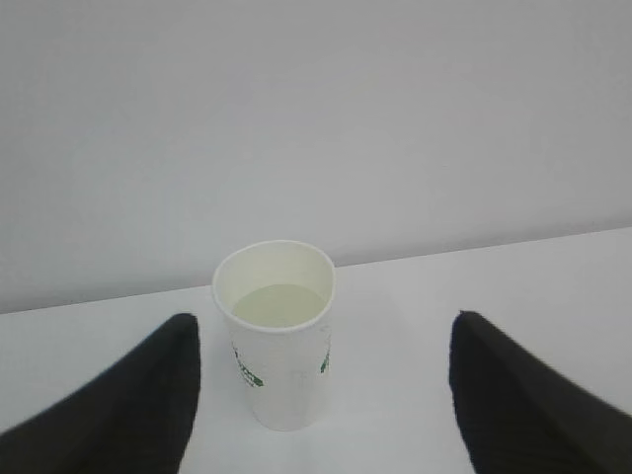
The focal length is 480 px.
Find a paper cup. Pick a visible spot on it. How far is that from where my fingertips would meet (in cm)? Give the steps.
Where the fingertips would meet: at (327, 364), depth ≈ 12.0 cm
Paper cup: at (276, 341), depth ≈ 27.9 cm
Ahead = object depth - fingertip depth = 27.9 - 12.0 = 15.9 cm
Right of the fingertips ≈ -2.5 cm
Down from the fingertips ≈ 3.4 cm
Distance = √(ahead² + right² + down²) = √(15.9² + (-2.5)² + 3.4²) = 16.5 cm
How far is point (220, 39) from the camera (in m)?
0.380
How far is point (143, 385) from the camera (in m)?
0.087
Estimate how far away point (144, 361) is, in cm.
9.3
